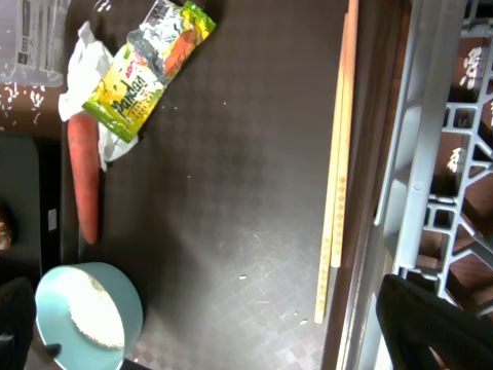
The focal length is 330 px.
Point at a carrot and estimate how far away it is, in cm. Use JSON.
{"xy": [82, 124], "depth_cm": 32.3}
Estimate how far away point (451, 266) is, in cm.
23.3
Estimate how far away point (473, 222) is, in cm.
22.4
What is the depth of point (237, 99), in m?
0.282
